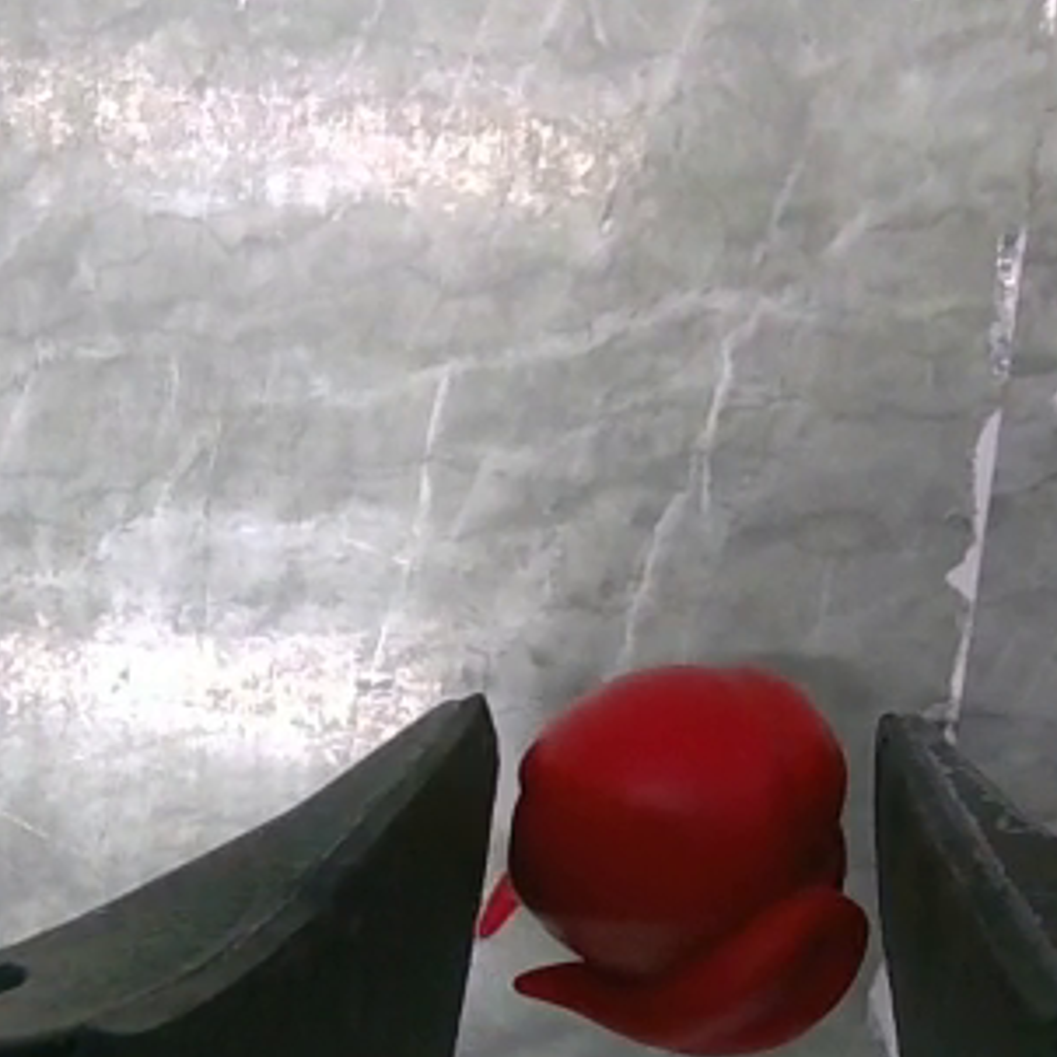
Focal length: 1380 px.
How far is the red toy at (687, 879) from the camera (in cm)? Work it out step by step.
Real span ≈ 3.6 cm
Endpoints: (645, 1040), (742, 671)
Span in pixels = sqrt((742 - 645)^2 + (1040 - 671)^2) = 382 px
Distance = focal length * real span / span in pixels = 1380 * 3.6 / 382 = 13.0 cm
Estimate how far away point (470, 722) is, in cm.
14.5
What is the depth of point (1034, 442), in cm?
16.8
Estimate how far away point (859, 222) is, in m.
0.16
